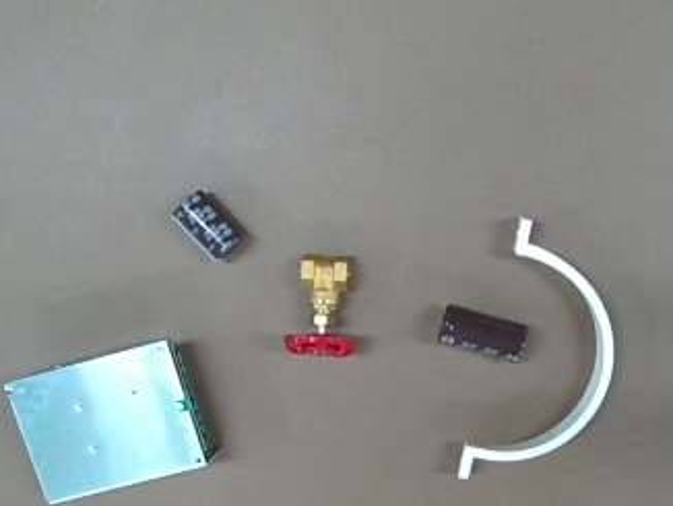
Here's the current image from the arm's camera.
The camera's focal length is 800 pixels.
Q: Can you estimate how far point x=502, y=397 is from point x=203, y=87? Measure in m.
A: About 0.320 metres
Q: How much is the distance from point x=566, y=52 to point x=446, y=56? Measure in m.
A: About 0.085 metres
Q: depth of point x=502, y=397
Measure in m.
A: About 0.598 metres
